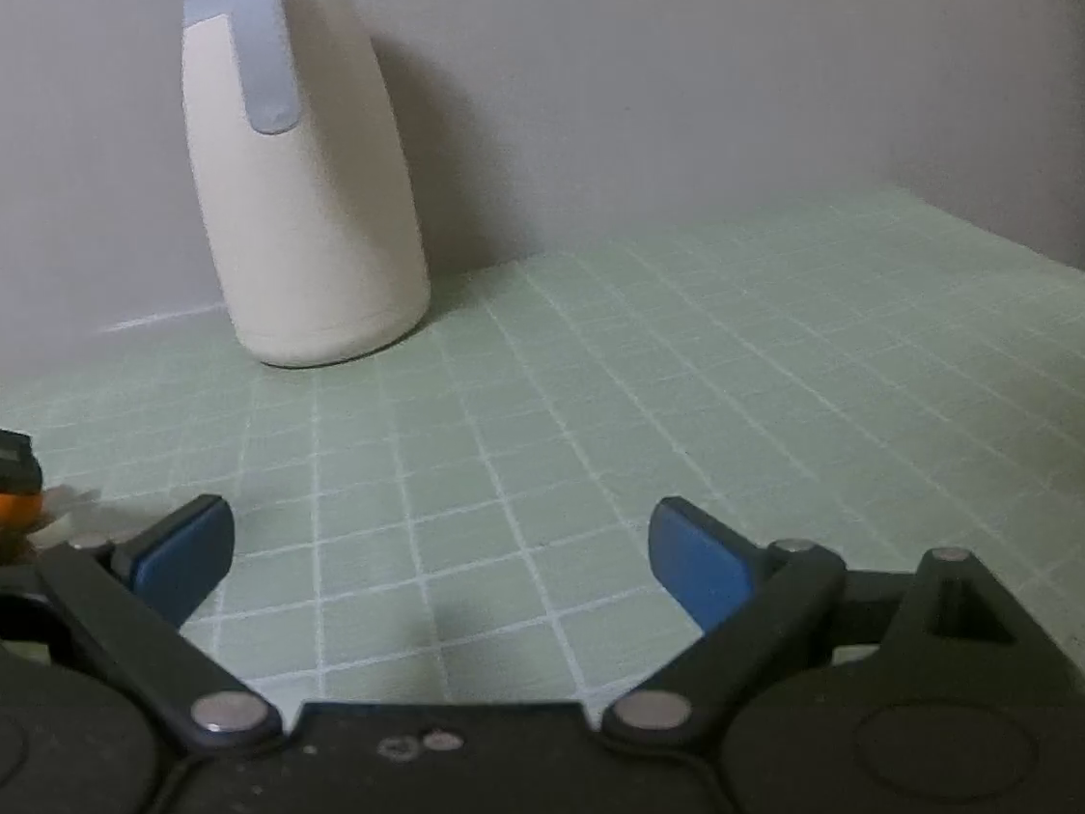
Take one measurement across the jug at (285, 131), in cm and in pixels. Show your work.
Physical size ~ 12.1 cm
Opposite edges: (190, 153), (390, 108)
Apparent size = sqrt((390 - 190)**2 + (153 - 108)**2) = 205 px
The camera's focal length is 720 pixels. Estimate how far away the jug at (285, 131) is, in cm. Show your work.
Depth = focal length * physical size / apparent size = 720 * 12.1 / 205 = 42.5 cm
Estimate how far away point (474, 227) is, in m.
0.543
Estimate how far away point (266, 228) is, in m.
0.391
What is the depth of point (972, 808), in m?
0.035
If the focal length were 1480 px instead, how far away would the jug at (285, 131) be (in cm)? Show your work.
Depth = focal length * physical size / apparent size = 1480 * 12.1 / 205 = 87.4 cm
